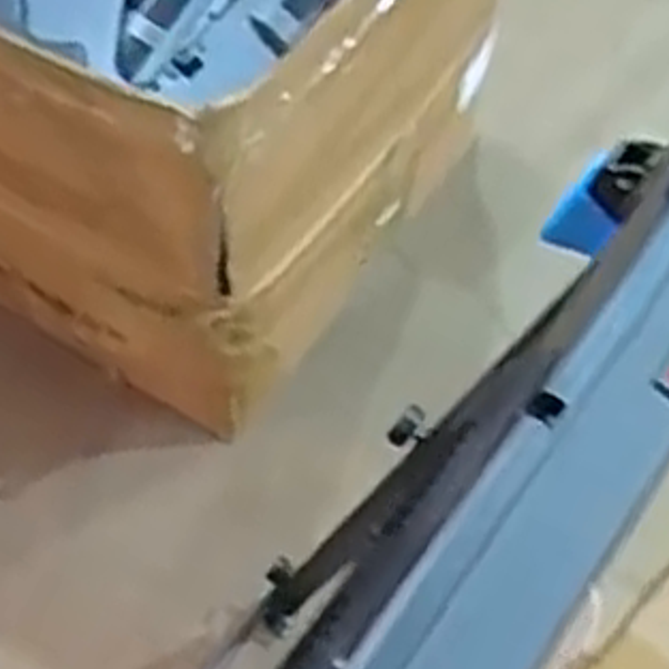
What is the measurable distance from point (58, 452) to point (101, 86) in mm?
564

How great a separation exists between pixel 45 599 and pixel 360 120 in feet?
2.021

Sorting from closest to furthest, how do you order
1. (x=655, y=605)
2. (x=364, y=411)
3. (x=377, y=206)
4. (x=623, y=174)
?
(x=655, y=605) → (x=623, y=174) → (x=377, y=206) → (x=364, y=411)

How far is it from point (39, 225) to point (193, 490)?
360mm

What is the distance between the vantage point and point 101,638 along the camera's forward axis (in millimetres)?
1554

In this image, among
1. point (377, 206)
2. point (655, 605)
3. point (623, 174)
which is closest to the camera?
point (655, 605)

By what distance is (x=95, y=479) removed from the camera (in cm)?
159.5

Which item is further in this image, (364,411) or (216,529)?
(364,411)

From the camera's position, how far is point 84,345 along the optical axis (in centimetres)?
158.0

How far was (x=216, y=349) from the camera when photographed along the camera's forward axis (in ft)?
4.678

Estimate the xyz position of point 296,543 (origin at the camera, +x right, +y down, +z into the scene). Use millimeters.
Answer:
(-42, 226, 1554)

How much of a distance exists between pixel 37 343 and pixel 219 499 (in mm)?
269

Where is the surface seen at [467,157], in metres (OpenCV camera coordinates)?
(0.148, -0.197, 1.656)

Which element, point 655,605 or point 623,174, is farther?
point 623,174

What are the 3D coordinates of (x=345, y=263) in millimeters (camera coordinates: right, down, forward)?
(11, -72, 1518)

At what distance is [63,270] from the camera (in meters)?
1.431

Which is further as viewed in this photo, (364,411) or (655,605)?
(364,411)

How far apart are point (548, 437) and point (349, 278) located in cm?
111.8

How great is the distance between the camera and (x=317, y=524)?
1559 millimetres

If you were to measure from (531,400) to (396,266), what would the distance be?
1269mm

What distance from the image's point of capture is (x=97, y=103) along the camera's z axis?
3.829ft

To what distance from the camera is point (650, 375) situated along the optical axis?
42.2cm

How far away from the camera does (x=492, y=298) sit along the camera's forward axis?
1653 mm
